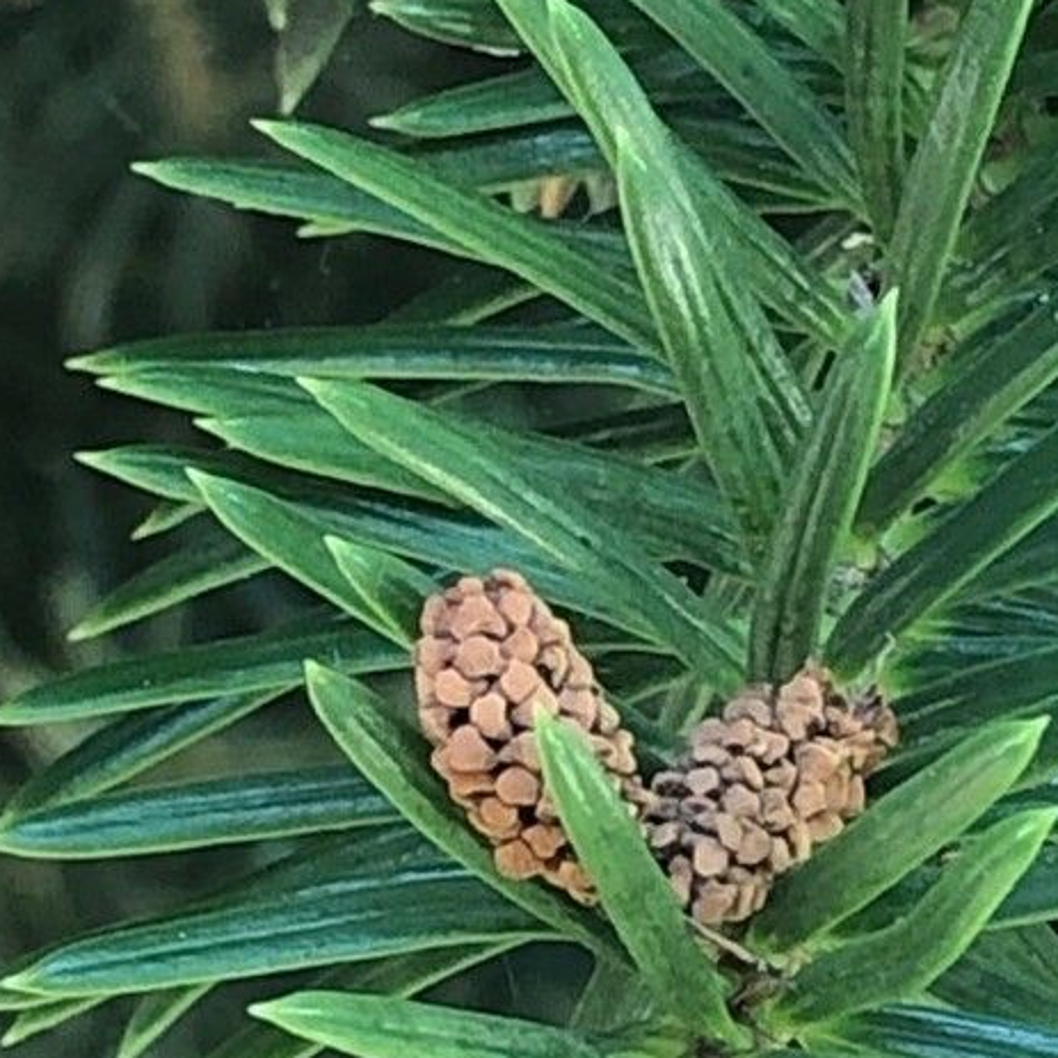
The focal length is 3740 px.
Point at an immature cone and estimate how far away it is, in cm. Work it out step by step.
Pixel: (499, 711)
Opposite edges: (471, 579), (576, 899)
Span in pixels = √((576 - 471)² + (899 - 579)²) = 337 px
True span ≈ 1.8 cm
Depth = focal length · true span / span in pixels = 3740 · 1.8 / 337 = 20.0 cm
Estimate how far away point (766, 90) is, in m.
0.24
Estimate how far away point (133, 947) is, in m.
0.22
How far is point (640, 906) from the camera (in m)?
0.20
